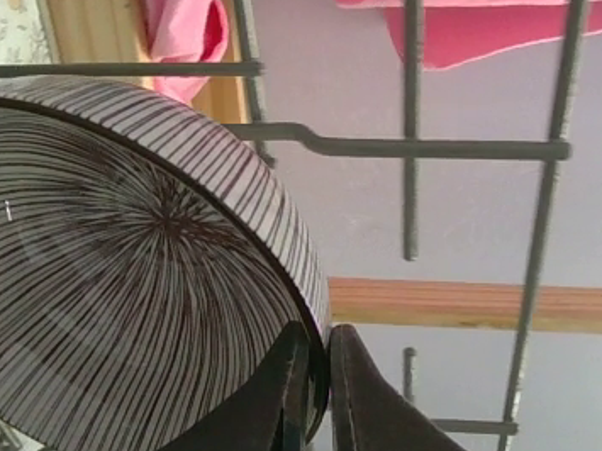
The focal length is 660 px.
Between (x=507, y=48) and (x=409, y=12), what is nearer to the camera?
(x=409, y=12)

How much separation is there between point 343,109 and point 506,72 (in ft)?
0.511

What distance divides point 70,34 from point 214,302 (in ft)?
0.824

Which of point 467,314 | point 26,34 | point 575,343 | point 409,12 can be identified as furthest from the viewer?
point 575,343

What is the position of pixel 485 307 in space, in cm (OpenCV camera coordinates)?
(15.5, 7.0, 55.2)

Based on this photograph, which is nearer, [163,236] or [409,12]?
[409,12]

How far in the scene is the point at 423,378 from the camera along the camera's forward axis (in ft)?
2.697

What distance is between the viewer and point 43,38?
37.8 centimetres

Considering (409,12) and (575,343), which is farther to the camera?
(575,343)

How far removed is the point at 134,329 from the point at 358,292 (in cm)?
39.7

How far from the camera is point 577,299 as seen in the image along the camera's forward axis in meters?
0.562

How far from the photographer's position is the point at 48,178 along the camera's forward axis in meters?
0.179

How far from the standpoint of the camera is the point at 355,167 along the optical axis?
26.56 inches

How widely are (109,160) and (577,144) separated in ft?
1.823

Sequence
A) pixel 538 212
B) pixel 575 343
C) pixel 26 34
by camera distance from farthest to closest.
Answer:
pixel 575 343, pixel 26 34, pixel 538 212

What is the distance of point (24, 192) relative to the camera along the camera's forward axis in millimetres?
180

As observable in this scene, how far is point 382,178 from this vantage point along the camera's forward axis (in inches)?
26.68

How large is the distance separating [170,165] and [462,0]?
47.4cm

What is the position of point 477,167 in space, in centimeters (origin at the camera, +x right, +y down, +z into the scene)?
(17.5, -5.8, 65.5)

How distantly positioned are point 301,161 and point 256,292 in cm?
51.1

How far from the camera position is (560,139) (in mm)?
162

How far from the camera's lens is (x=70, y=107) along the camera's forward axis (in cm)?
12.4

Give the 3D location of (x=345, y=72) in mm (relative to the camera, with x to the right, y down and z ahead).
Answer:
(40, -144, 625)
